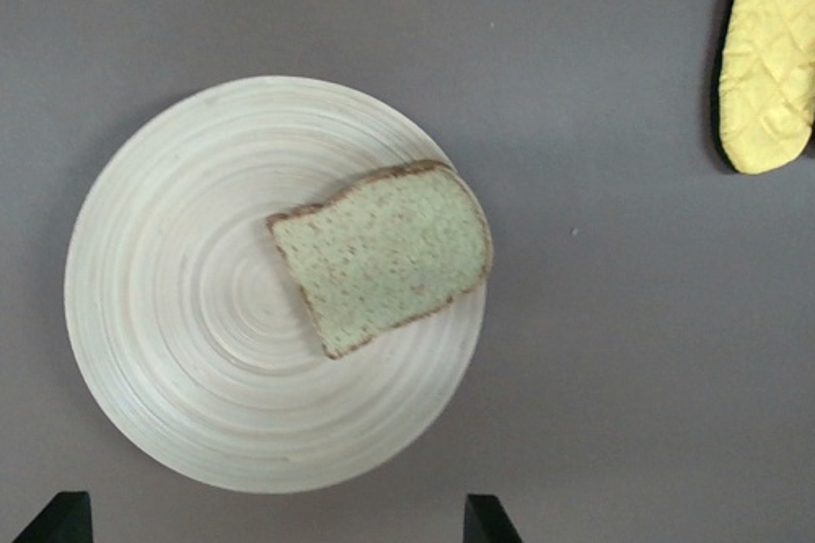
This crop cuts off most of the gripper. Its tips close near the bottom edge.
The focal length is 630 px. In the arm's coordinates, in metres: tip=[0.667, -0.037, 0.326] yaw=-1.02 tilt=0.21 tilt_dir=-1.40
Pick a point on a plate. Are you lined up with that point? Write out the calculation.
Plate: pixel (191, 330)
Spot straight below the gripper: (222, 309)
Error right in the picture ≈ -0.024 m
Error up in the picture ≈ -0.014 m
Picture right, in the arm's axes = (cos(yaw), sin(yaw)) = (cos(-1.02), sin(-1.02)) = (0.523, -0.852)
Picture up, in the arm's axes = (-sin(yaw), cos(yaw)) = (0.852, 0.523)
Move = error right × picture right + error up × picture up = -0.024 × (0.523, -0.852) + (-0.014) × (0.852, 0.523) = (-0.024, 0.013) m
New position = tip + move = (0.667, -0.037) + (-0.024, 0.013) = (0.643, -0.024) m
Length of the move = √((-0.024)² + 0.013²) = 0.027 m
Lined up (within 0.02 m)? 0.027 ≥ 0.02, so no
